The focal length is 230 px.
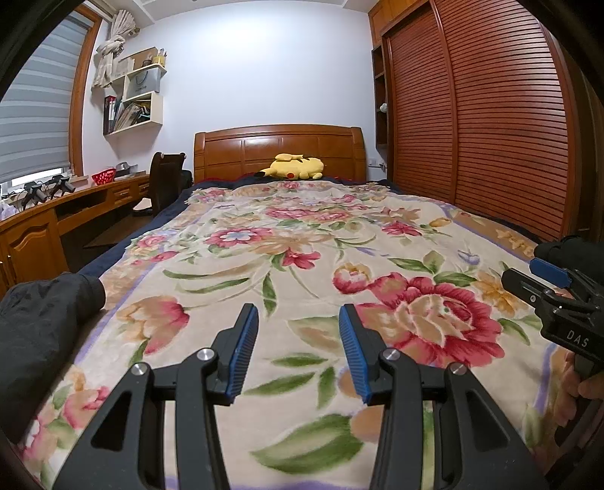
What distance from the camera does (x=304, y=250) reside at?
0.60 m

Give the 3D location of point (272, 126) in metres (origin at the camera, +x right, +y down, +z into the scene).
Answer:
(-0.237, -1.059, 1.759)

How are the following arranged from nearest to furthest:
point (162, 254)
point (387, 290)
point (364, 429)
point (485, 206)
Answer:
point (364, 429) → point (387, 290) → point (162, 254) → point (485, 206)

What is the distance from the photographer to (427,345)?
0.861 feet

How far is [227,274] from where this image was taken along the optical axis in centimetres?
48.0

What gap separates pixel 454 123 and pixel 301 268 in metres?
1.13

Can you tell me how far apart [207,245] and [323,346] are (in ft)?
1.58

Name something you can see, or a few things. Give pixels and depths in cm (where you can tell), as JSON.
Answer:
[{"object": "yellow plush toy", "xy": [295, 168], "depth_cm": 163.3}, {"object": "wooden desk", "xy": [76, 204]}, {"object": "slatted wardrobe", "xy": [472, 113], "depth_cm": 73.2}, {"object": "dark chair", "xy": [166, 177], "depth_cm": 118.3}, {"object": "floral blanket", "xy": [302, 234], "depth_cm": 71.0}, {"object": "wooden headboard", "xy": [279, 151], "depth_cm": 178.4}]

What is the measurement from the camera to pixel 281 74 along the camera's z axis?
63.53 inches

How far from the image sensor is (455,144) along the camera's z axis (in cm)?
91.8

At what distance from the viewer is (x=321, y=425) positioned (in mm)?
182

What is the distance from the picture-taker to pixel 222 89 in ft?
5.22

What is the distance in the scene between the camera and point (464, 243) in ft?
1.91

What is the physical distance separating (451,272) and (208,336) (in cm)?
49.1

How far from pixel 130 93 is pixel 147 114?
32.2cm

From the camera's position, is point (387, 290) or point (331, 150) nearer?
point (387, 290)

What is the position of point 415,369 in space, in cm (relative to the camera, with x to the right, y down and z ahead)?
(3.9, 4.1, 6.5)

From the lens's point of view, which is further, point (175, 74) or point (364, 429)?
point (175, 74)
